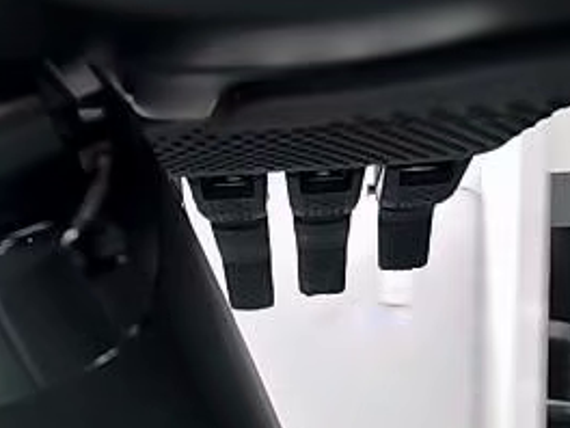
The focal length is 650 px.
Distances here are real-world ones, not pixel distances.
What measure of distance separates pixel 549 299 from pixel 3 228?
0.904m

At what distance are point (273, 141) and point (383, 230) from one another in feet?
0.265

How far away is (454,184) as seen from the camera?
130 millimetres

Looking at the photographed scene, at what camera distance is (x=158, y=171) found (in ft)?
0.222

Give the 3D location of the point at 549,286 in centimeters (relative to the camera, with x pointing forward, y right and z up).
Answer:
(87.8, 34.4, -9.7)

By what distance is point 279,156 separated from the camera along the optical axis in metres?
0.085

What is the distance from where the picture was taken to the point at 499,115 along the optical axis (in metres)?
0.074

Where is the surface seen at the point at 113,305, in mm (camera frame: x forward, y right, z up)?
(60, -16, -8)

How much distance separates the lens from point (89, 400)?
0.060 metres

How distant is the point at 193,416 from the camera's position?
65 mm

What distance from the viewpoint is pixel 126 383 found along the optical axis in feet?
0.202

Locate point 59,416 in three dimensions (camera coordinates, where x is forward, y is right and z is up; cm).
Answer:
(5.9, -2.2, -1.9)

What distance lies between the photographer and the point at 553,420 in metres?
0.859

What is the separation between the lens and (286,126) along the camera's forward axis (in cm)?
7.3
